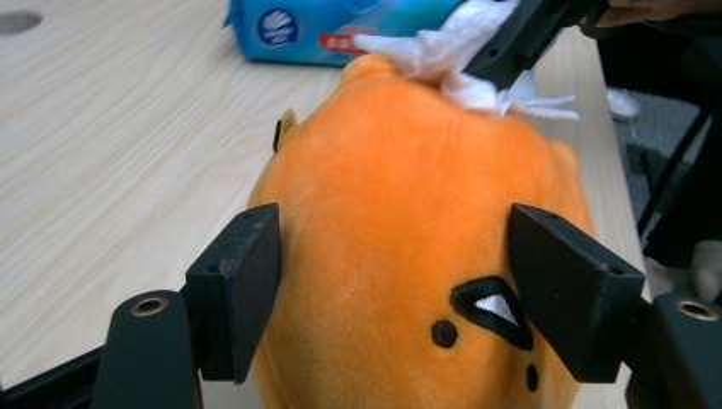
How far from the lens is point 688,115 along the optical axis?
143.8 cm

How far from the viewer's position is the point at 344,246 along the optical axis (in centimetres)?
8.6

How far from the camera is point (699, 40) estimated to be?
306 millimetres

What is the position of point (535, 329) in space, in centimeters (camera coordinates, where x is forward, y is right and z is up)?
(8.6, 4.1, -2.9)

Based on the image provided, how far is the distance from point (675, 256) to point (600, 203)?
0.259m

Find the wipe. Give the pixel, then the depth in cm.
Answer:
(460,51), 12.2 cm

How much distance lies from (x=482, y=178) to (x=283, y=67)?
0.837ft

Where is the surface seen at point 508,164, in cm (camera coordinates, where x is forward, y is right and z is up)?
(10.0, 4.0, 1.1)

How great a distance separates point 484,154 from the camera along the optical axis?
0.327 feet

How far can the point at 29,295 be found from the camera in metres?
0.169

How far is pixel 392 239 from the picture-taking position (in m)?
0.086

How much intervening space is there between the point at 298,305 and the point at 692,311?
74mm

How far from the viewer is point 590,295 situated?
68mm

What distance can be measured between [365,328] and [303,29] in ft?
0.862

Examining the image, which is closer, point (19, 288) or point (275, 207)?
point (275, 207)

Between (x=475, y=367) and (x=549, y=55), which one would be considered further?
(x=549, y=55)

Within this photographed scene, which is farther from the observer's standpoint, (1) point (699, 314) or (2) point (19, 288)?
(2) point (19, 288)

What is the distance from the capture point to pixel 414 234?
8.7cm
